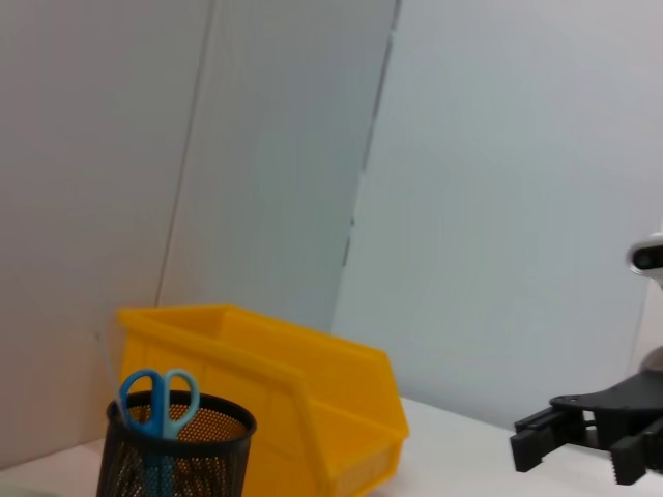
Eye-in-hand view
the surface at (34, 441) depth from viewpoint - 49.1 cm
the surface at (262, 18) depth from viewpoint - 63.6 cm
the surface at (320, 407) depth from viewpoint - 56.3 cm
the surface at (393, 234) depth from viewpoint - 90.7 cm
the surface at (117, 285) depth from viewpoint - 53.4 cm
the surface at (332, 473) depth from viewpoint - 42.2 cm
